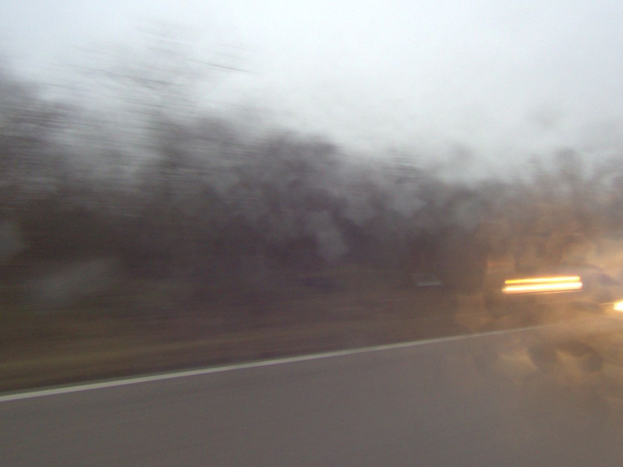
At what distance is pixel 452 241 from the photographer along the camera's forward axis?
42.7 feet

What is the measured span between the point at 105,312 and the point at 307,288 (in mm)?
3832

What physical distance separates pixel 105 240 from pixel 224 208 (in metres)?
2.49

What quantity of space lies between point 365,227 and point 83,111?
6634mm

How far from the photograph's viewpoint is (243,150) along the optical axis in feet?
34.9

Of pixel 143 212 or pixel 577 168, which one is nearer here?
pixel 143 212

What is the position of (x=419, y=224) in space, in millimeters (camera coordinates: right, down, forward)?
(2957, -240, 12562)

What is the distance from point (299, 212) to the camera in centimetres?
1077

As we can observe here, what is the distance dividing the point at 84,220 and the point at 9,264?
4.99 feet

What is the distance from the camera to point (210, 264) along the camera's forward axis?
9.57 m

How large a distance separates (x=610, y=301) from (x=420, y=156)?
8255 millimetres

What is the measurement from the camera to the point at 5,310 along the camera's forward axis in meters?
7.16

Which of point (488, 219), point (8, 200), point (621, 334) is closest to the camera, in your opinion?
point (621, 334)

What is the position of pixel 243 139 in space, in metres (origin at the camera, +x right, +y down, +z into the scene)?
(-1.53, -2.04, 10.60)

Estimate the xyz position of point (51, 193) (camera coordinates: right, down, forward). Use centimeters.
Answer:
(-465, -69, 846)

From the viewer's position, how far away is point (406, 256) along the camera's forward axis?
12.1 meters

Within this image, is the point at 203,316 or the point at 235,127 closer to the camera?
the point at 203,316

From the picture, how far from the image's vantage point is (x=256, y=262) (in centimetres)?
1002

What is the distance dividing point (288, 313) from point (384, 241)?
4393mm

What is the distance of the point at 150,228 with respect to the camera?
971 cm

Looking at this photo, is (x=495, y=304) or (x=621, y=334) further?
(x=495, y=304)

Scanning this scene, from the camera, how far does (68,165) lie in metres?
8.65

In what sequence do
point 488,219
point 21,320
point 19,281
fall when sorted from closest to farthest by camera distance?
point 21,320, point 19,281, point 488,219
